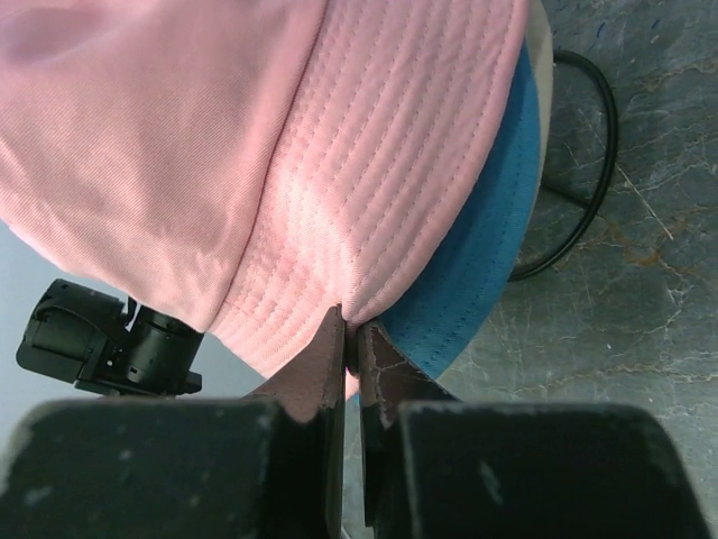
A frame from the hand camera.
I want to know how far the point at x=310, y=165 is from the camera. Answer in centimeters.
=> Estimated at 12.2 cm.
How far is it from the point at x=310, y=165 over to the point at x=209, y=311, in centimeters?
=> 7.2 cm or so.
Which of the point at x=233, y=152 or the point at x=615, y=419 is the shorter distance from the camera?
=> Looks like the point at x=615, y=419.
What is the depth value of the point at x=285, y=301, in centimeters?
=> Around 14.4 cm.
I need to know: is the point at x=541, y=374 nearer the camera than the point at x=209, y=311 is?
=> no
what is distance of the point at x=436, y=156 to the camera
Answer in centimeters.
=> The camera is 11.8 cm from the point at x=436, y=156.
